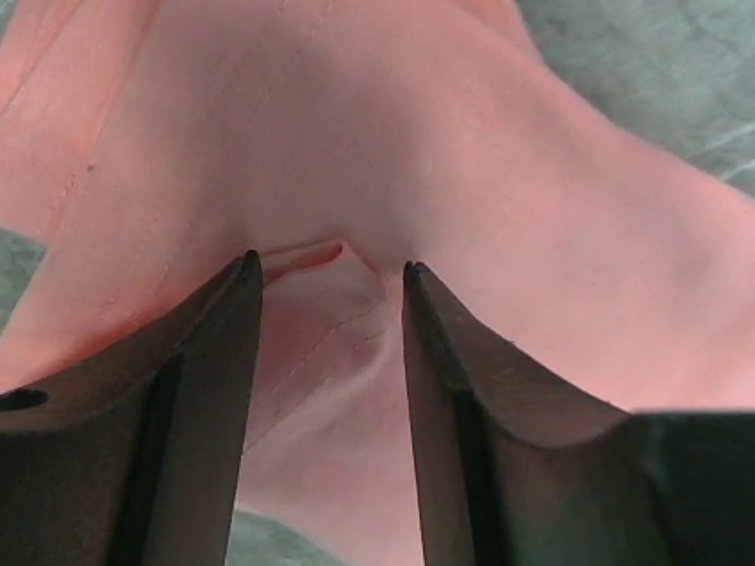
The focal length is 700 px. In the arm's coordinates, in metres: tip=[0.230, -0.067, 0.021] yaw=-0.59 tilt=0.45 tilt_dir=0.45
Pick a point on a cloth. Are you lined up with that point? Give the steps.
Cloth: pixel (266, 49)
Going straight down, the gripper lands at: (325, 260)
Error right in the picture: about -0.010 m
Error up in the picture: about 0.047 m
Picture right, in the arm's axes = (cos(yaw), sin(yaw)) = (cos(-0.59), sin(-0.59)) = (0.831, -0.556)
Picture up, in the arm's axes = (-sin(yaw), cos(yaw)) = (0.556, 0.831)
Move = error right * picture right + error up * picture up = -0.010 * (0.831, -0.556) + 0.047 * (0.556, 0.831) = (0.018, 0.045) m
Target = tip + move = (0.230, -0.067) + (0.018, 0.045) = (0.248, -0.022) m
Length of the move = sqrt(0.018^2 + 0.045^2) = 0.048 m
Lined up (within 0.02 m)? 0.048 >= 0.02, so no
